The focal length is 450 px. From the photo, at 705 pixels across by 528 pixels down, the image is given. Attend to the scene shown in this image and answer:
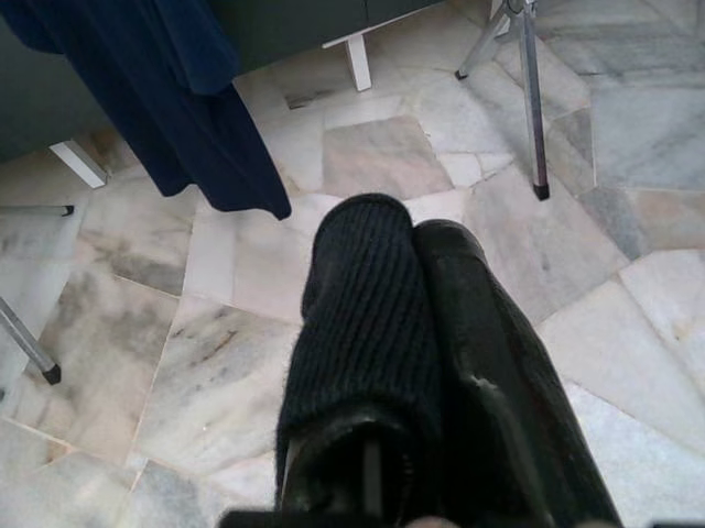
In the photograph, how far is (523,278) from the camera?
85.0 centimetres

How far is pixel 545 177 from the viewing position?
89.6 cm

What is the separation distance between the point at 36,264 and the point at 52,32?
65.3cm

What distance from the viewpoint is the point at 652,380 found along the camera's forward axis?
741mm

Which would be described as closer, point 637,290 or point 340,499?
point 340,499

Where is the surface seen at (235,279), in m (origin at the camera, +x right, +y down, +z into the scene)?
(-0.254, 0.045, 0.947)

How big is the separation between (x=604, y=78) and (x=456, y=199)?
48.4 cm

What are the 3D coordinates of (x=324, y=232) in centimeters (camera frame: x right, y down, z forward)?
(-0.6, -0.5, 8.6)

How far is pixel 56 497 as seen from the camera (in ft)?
2.605

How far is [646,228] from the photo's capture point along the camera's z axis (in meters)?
0.859

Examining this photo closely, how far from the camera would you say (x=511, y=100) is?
1.056 meters

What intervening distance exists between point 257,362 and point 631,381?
665 millimetres

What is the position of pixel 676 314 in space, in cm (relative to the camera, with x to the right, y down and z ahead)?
(57.3, 9.8, 78.3)

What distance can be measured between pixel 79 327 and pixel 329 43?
2.668ft

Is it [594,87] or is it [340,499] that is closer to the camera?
[340,499]

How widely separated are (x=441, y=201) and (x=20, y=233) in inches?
41.26

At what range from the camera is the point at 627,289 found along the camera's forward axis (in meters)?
0.814

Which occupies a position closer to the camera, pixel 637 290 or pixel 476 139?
pixel 637 290

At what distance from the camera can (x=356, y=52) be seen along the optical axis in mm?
1046

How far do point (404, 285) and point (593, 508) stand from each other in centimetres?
4.6

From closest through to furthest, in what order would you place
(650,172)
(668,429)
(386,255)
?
(386,255) → (668,429) → (650,172)

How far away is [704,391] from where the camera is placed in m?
0.728

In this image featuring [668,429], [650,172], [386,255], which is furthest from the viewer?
[650,172]
